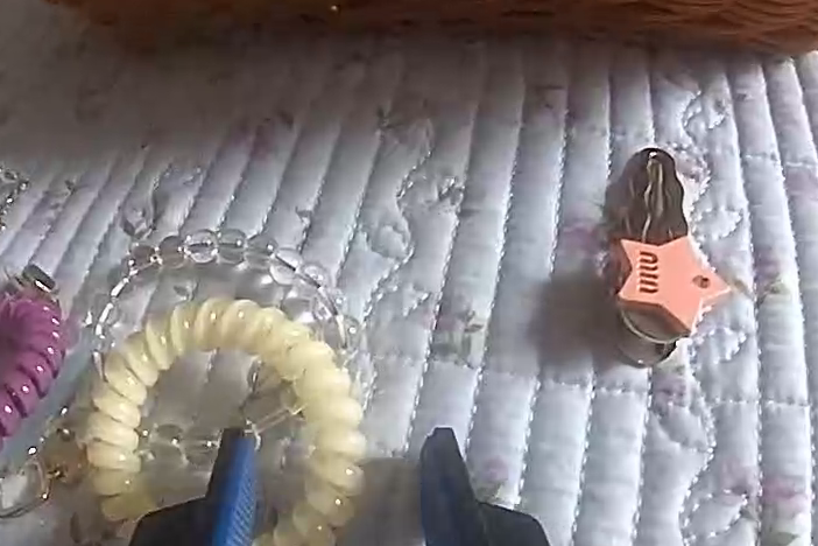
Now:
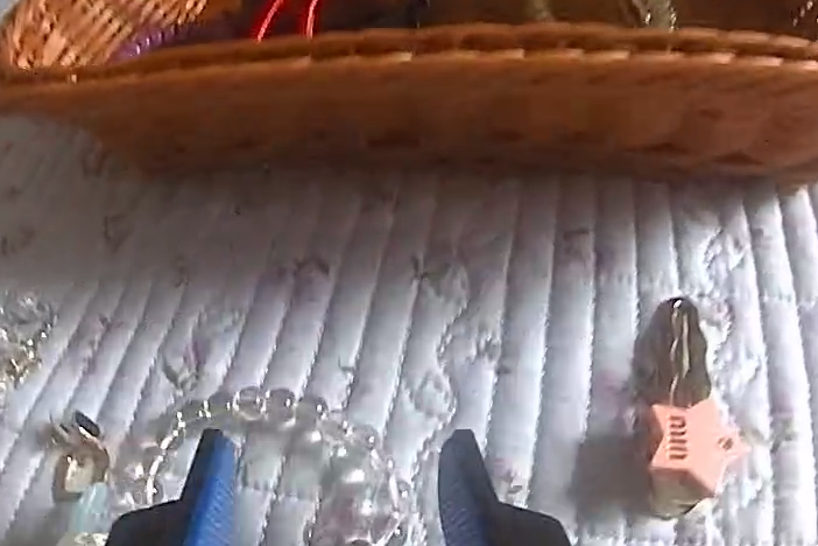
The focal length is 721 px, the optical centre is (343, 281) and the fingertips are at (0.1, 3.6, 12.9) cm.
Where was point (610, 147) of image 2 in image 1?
[582, 4]
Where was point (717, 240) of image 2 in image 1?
[697, 101]
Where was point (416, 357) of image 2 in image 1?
[375, 201]
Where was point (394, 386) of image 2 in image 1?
[350, 229]
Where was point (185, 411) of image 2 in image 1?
[137, 258]
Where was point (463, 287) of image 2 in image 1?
[427, 136]
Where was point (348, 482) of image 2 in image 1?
[297, 323]
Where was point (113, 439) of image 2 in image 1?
[67, 292]
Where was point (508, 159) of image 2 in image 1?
[481, 20]
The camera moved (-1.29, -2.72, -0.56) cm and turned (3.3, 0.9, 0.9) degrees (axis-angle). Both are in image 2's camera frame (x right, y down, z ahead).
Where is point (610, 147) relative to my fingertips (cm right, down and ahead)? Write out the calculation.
In image 1: (582, 4)
Lens distortion: too large to triangulate
Depth ~ 17.9 cm
Right of the camera ~ 7.0 cm
Down from the camera ~ -3.5 cm
From the fingertips = (right, down, depth) - fingertips = (7.0, -3.5, 17.9) - (0.1, 3.6, 12.9) = (6.9, -7.1, 5.0) cm
Would the fingertips close on that exact spot? no
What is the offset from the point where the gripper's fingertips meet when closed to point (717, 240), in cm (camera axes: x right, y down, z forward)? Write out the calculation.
In image 1: (697, 101)
Lens distortion: too large to triangulate
Depth ~ 17.6 cm
Right of the camera ~ 10.1 cm
Down from the camera ~ -1.1 cm
From the fingertips = (right, down, depth) - fingertips = (10.1, -1.1, 17.6) - (0.1, 3.6, 12.9) = (10.0, -4.7, 4.7) cm
Would the fingertips close on that exact spot? no
